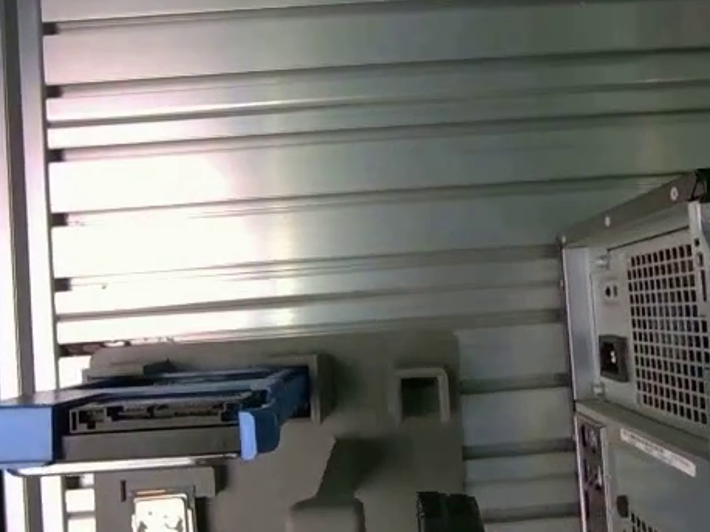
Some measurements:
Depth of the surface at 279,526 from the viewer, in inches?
14.0in
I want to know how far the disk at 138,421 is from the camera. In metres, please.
0.219m
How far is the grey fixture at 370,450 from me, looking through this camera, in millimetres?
359mm
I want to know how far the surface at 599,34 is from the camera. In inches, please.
14.9in
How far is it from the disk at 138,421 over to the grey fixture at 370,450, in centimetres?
17.3cm
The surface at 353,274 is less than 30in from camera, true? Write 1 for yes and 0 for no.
1
